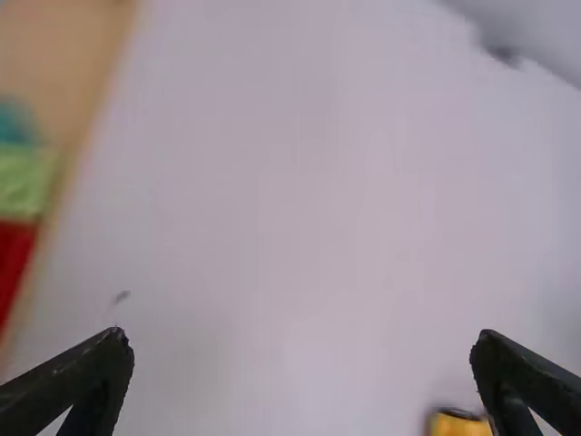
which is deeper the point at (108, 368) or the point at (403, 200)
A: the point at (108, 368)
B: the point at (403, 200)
B
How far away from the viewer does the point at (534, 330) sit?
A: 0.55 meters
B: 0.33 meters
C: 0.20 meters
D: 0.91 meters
B
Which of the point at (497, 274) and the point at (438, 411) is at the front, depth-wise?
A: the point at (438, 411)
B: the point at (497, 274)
A
